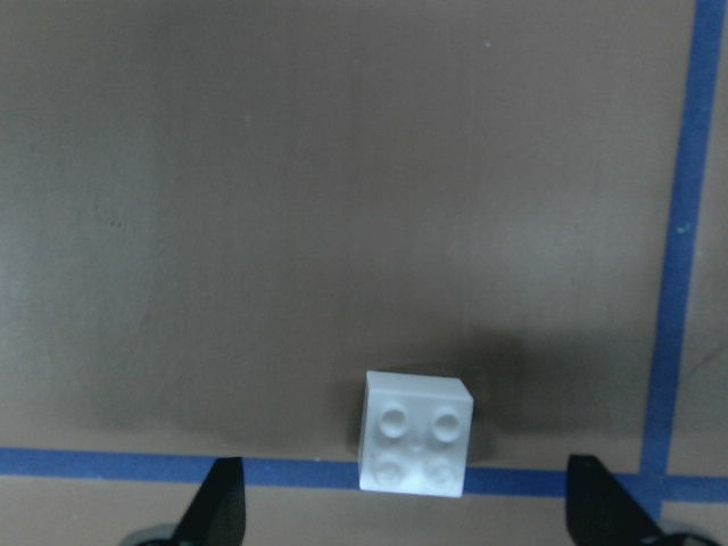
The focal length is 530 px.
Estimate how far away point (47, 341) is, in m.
0.172
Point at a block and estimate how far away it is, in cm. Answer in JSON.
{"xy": [418, 415], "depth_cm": 15.5}
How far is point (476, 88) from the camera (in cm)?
16.4
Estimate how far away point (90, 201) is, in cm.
16.6
